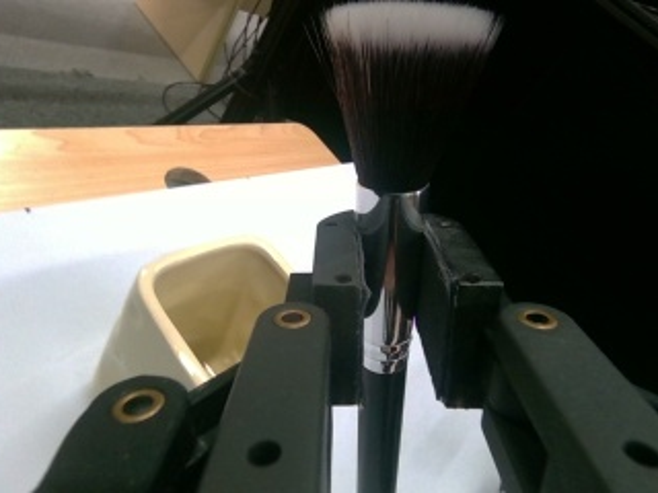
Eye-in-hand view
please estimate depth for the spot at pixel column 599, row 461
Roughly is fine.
5 cm, roughly.
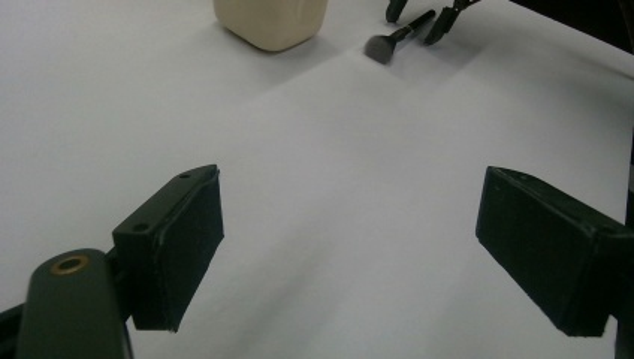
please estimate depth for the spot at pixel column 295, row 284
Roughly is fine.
16 cm, roughly.
